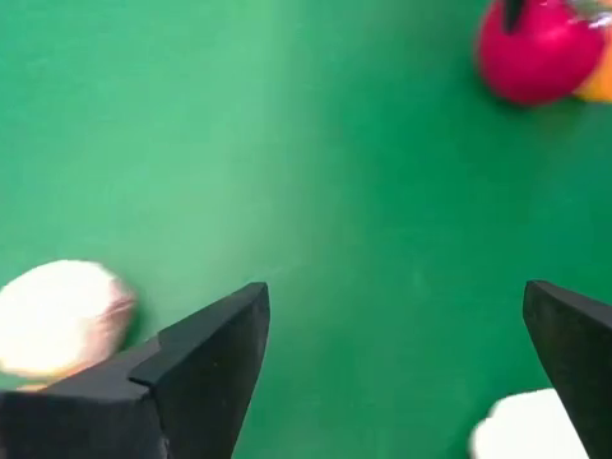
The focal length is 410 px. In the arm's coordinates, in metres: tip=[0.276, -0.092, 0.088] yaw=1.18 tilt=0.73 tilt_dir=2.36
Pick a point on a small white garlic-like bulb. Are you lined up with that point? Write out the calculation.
Small white garlic-like bulb: pixel (42, 332)
Going straight down, the gripper lands at: (315, 333)
Offset right in the image: about -0.099 m
Offset up in the image: about -0.004 m
Image right, in the arm's axes = (cos(yaw), sin(yaw)) = (cos(1.18), sin(1.18)) = (0.381, 0.925)
Image up, in the arm's axes = (-sin(yaw), cos(yaw)) = (-0.925, 0.381)
Move = offset right * image right + offset up * image up = -0.099 * (0.381, 0.925) + (-0.004) * (-0.925, 0.381) = (-0.034, -0.093) m
New position = tip + move = (0.276, -0.092) + (-0.034, -0.093) = (0.242, -0.185) m
Distance to move = sqrt((-0.034)^2 + (-0.093)^2) = 0.099 m
Lined up (within 0.02 m)? 0.099 >= 0.02, so no
